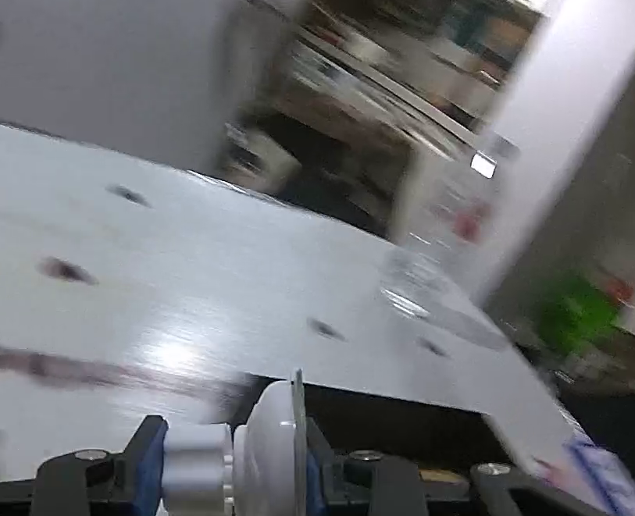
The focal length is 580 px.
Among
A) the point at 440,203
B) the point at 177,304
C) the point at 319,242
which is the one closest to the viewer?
the point at 177,304

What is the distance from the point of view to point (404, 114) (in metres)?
2.468

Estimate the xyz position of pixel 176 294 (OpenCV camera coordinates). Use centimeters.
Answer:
(-10.7, 2.8, 43.8)

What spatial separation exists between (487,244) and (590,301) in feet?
1.501

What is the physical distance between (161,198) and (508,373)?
45.2cm

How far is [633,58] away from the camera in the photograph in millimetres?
1617

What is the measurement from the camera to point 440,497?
93 mm

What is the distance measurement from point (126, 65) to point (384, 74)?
1.984m

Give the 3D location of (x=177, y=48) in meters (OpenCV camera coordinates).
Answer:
(-0.278, -0.439, 1.134)

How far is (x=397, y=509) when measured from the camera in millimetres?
83

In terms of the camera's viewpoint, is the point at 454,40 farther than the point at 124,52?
Yes

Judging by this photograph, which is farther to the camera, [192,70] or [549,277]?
[549,277]

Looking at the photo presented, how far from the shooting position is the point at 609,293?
1.972 meters

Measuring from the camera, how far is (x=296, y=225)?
705 millimetres

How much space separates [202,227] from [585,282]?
6.201ft

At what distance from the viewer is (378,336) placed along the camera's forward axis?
564 mm

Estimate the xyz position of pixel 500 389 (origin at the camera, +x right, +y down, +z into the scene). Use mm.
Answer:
(208, 144, 622)

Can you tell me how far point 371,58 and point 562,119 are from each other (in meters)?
1.284

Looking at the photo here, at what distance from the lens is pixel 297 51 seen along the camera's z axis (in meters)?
3.144

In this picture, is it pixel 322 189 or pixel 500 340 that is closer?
pixel 500 340

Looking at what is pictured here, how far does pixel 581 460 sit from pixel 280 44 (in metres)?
1.049

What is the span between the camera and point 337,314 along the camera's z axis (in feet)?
1.842

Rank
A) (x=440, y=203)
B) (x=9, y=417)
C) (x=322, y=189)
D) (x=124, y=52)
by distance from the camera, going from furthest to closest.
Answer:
(x=322, y=189) > (x=124, y=52) > (x=440, y=203) > (x=9, y=417)
